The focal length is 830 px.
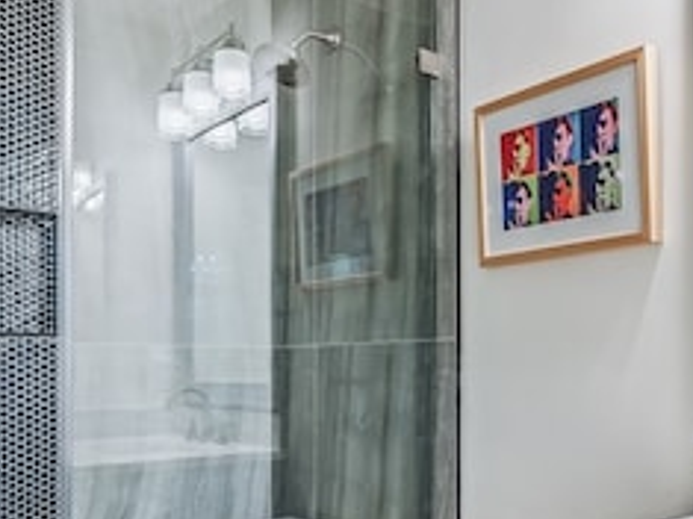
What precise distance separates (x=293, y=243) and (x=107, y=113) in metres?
0.48

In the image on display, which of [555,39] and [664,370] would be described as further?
[555,39]

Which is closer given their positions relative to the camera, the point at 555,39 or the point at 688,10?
the point at 688,10

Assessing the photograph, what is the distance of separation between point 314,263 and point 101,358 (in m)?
0.55

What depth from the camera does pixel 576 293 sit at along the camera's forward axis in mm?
1603

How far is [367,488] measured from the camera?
1.95m

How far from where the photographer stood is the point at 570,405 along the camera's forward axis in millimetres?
1588

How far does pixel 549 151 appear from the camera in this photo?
5.48 ft

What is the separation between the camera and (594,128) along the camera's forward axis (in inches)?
61.5

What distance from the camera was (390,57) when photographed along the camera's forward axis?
2054 millimetres

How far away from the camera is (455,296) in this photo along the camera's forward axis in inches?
75.7

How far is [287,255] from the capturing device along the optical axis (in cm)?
194

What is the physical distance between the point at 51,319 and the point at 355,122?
3.00 ft

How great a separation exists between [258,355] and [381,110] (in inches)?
25.8

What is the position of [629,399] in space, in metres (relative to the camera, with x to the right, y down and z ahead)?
(0.53, 0.26, 1.46)

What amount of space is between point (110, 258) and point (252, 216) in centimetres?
35

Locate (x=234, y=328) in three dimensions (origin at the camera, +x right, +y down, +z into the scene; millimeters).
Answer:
(-233, 160, 1854)

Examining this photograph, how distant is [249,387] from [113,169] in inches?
21.3

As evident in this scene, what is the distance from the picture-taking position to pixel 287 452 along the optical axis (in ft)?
6.34

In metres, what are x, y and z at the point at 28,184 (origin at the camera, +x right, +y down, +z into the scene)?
(-0.78, -0.17, 2.26)
